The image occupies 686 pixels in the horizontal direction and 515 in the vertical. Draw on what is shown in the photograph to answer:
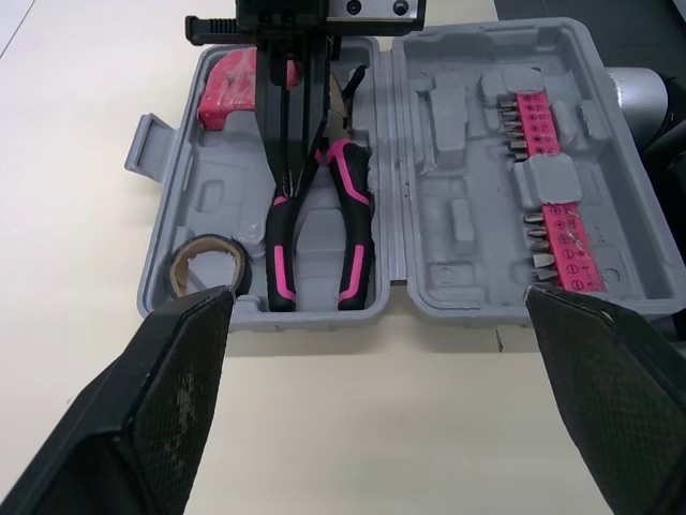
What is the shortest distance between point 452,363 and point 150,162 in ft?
0.61

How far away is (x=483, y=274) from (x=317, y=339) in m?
0.09

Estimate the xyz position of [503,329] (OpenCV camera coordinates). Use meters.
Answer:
(0.073, 0.032, 0.195)

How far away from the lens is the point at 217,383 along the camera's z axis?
0.09 m

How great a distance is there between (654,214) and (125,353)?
220 mm

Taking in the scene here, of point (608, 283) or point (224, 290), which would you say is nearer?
point (224, 290)

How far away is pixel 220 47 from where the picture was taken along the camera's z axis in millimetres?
287

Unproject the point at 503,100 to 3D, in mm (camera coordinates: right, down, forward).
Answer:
(91, -90, 241)

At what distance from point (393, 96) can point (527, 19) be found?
0.337ft

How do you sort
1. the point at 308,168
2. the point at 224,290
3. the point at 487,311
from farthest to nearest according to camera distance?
the point at 308,168 > the point at 487,311 > the point at 224,290

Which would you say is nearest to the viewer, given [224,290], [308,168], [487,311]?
[224,290]

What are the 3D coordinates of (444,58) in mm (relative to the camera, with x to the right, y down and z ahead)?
(64, -128, 270)

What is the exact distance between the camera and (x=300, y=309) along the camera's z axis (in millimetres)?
207

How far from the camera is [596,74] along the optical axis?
23.4 cm

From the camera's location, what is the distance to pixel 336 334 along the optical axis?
205 mm

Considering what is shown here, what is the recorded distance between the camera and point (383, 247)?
0.660ft

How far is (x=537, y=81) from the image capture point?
23.8 cm

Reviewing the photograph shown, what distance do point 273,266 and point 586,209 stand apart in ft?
0.51

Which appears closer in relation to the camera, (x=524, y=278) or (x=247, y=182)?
(x=524, y=278)

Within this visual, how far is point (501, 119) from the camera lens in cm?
24.0

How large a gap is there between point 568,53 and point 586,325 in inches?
9.52

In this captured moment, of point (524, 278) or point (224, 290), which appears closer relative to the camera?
point (224, 290)

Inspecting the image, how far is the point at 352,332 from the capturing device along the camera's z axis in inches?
8.05
